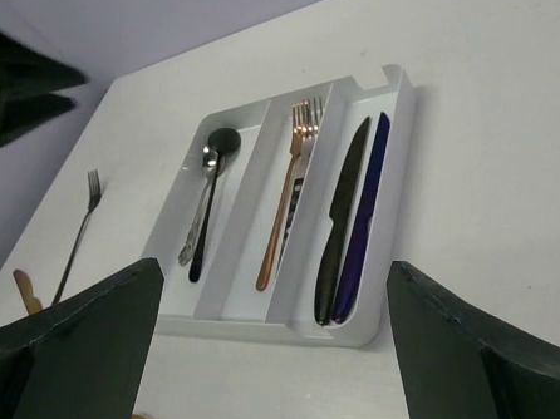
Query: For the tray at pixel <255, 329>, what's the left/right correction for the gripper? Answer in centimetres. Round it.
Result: 2 cm to the left
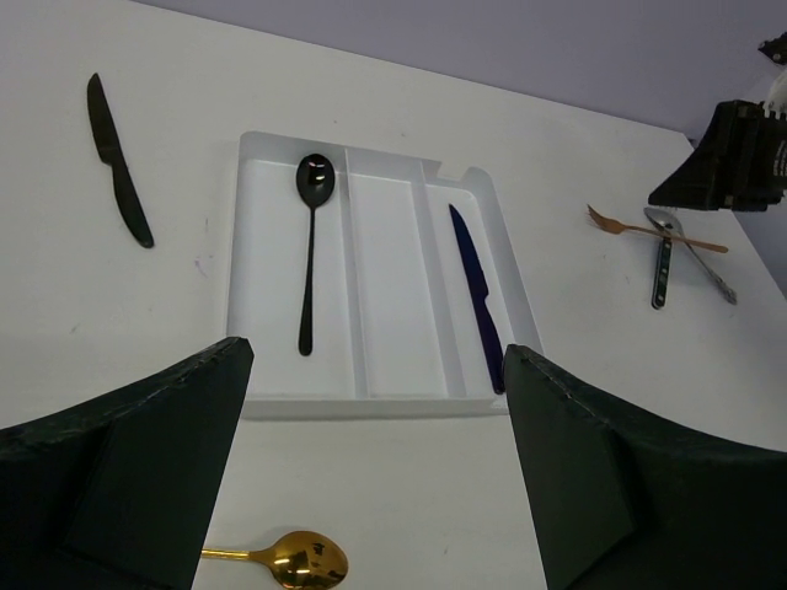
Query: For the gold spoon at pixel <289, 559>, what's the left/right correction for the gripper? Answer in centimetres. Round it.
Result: 6 cm to the left
